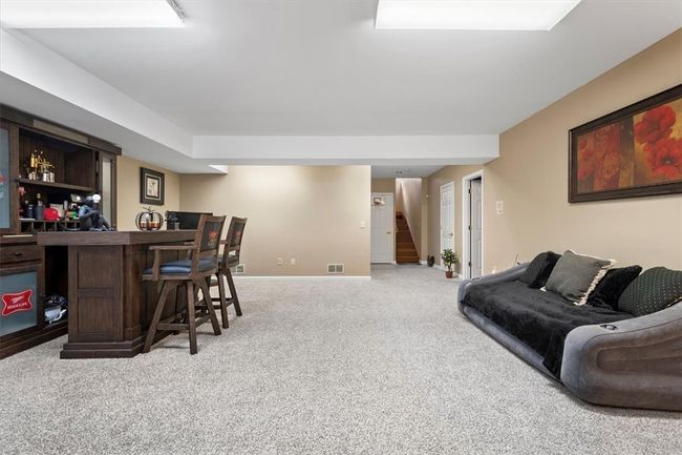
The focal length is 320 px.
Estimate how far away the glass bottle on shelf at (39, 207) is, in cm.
324.2
